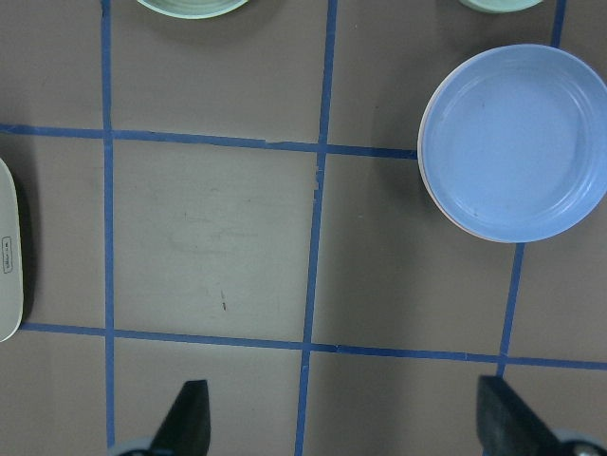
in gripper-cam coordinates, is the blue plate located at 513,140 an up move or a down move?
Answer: up
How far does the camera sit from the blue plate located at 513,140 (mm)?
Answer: 486 millimetres
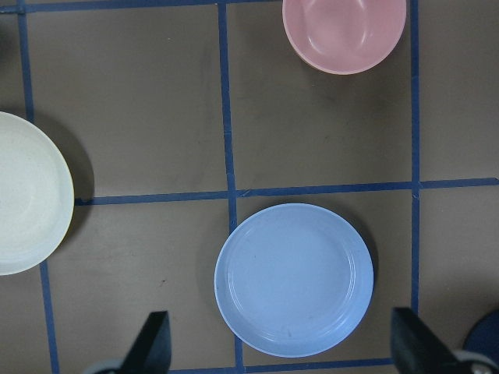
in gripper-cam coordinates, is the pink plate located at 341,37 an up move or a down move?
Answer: up
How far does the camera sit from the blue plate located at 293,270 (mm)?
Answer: 476 millimetres
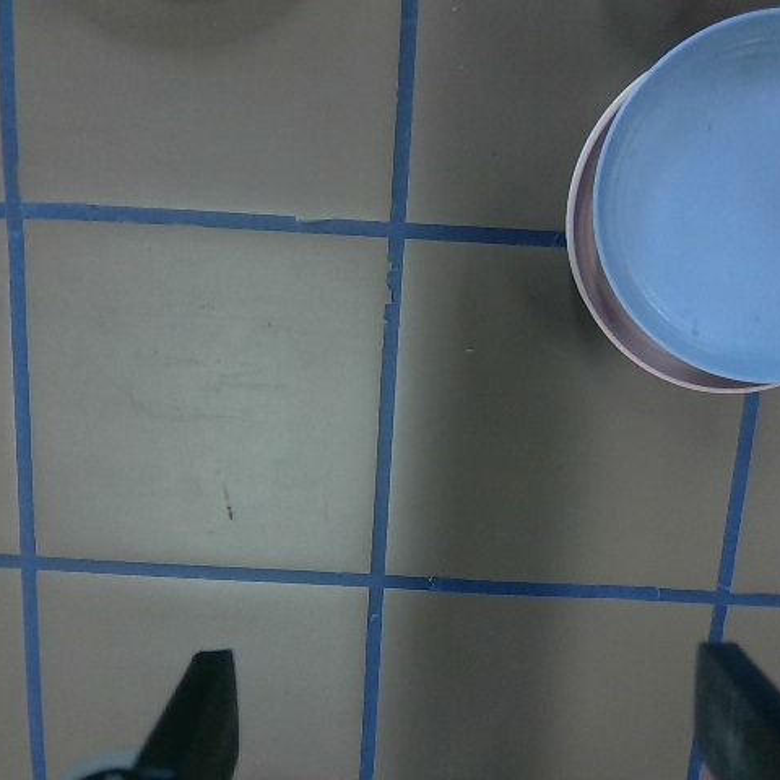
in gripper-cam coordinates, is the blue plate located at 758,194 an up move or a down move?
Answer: up
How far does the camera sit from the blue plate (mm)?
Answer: 426 millimetres
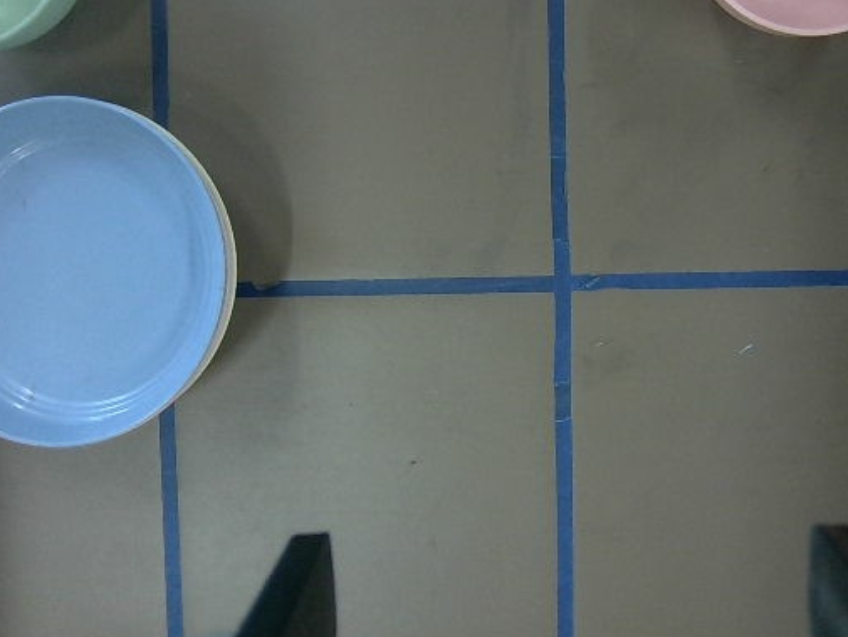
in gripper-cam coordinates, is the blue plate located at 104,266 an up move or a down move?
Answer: up
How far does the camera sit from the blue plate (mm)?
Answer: 475 millimetres
